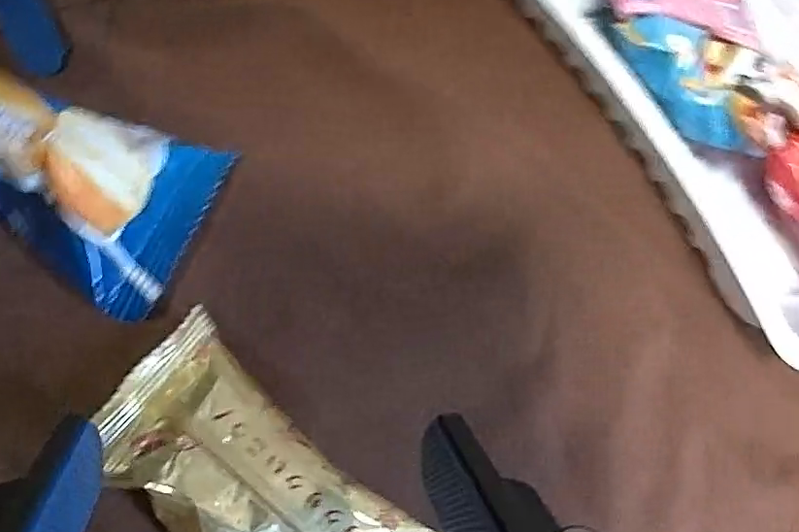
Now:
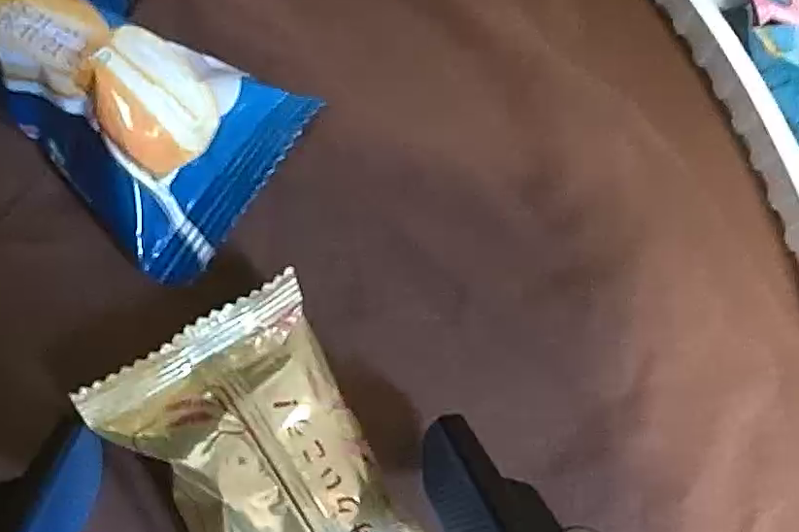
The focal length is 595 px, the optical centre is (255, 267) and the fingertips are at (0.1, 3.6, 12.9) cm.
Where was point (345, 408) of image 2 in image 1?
[274, 407]
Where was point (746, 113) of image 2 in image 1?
[615, 103]
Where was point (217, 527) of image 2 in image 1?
[197, 527]
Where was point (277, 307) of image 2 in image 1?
[195, 340]
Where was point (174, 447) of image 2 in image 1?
[145, 473]
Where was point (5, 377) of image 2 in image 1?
out of view
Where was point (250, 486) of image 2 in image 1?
[214, 487]
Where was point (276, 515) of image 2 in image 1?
[241, 505]
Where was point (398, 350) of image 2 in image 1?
[323, 351]
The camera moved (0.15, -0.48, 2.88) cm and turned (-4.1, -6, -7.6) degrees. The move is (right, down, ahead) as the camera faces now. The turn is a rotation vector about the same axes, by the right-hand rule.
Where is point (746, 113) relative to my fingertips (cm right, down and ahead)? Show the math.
In image 1: (615, 103)
Lens distortion: too large to triangulate
Depth by eye ≈ 15.1 cm
Right of the camera ≈ 17.3 cm
Down from the camera ≈ -5.4 cm
From the fingertips = (right, down, depth) − fingertips = (17.3, -5.4, 15.1) − (0.1, 3.6, 12.9) = (17.2, -9.0, 2.2) cm
Between the fingers? no
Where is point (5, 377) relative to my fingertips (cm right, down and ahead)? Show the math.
In image 1: out of view, so can't triangulate
Depth by eye ≈ 13.6 cm
Right of the camera ≈ -6.2 cm
Down from the camera ≈ 2.7 cm
From the fingertips = (right, down, depth) − fingertips = (-6.2, 2.7, 13.6) − (0.1, 3.6, 12.9) = (-6.3, -0.9, 0.7) cm
Between the fingers? no
